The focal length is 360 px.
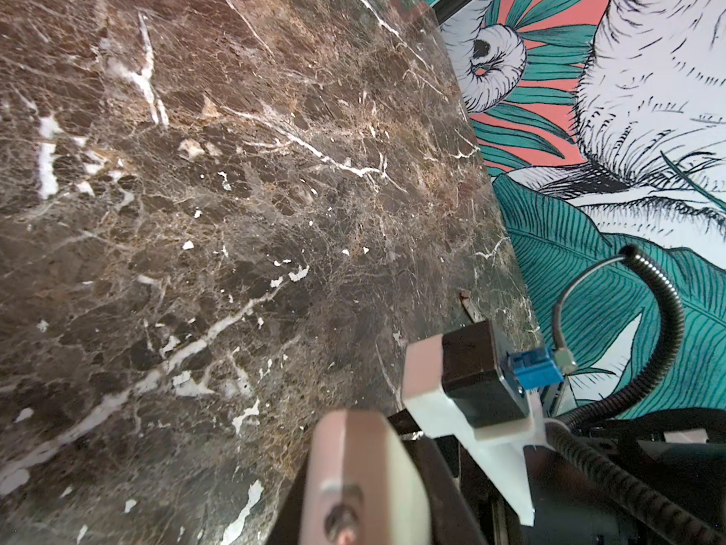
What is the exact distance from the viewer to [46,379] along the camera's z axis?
0.148 metres

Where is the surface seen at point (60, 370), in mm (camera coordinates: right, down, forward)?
(-123, 37, 152)

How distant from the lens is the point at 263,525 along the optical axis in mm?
200

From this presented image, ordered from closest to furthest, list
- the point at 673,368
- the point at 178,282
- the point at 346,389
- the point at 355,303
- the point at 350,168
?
the point at 178,282 < the point at 346,389 < the point at 355,303 < the point at 350,168 < the point at 673,368

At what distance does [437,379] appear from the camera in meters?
0.149

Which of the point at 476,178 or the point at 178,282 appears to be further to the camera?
the point at 476,178

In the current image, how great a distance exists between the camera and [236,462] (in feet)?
0.644

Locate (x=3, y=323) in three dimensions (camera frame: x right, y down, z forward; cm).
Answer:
(-13.7, 1.8, 14.2)

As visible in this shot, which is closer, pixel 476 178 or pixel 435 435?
pixel 435 435

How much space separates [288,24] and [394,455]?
1.205 ft

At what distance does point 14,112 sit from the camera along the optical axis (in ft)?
0.520

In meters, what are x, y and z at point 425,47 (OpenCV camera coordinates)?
(0.110, -0.373, 0.612)

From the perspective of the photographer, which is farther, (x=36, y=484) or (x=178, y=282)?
(x=178, y=282)

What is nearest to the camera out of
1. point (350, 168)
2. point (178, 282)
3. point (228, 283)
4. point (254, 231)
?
point (178, 282)

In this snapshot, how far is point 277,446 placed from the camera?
0.710ft

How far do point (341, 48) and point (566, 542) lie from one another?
1.412 ft

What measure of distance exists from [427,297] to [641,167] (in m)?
0.510

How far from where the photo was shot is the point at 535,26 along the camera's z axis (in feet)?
2.217

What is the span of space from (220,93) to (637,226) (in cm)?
70.0

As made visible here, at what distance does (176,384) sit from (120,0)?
210mm

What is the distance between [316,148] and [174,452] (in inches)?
9.07

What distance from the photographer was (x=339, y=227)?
0.308 meters

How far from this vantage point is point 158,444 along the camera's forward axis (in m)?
0.172
